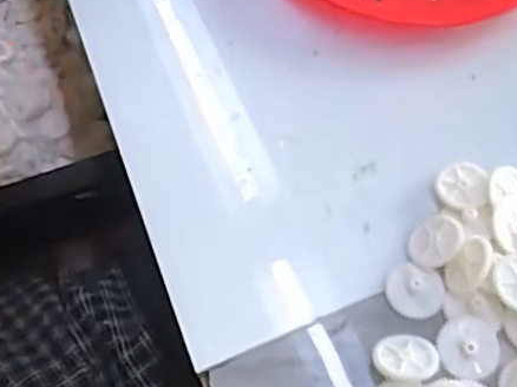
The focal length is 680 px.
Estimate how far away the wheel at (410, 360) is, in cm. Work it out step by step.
Opposite edges: (371, 357), (439, 357)
Real size: about 2.4 cm
Size in pixels = 439 - 371 = 68 px
Depth = focal length * real size / size in pixels = 680 * 2.4 / 68 = 24.0 cm
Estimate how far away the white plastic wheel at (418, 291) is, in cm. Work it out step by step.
Opposite edges: (384, 291), (445, 291)
Real size: about 2.3 cm
Size in pixels = 445 - 384 = 61 px
Depth = focal length * real size / size in pixels = 680 * 2.3 / 61 = 25.6 cm
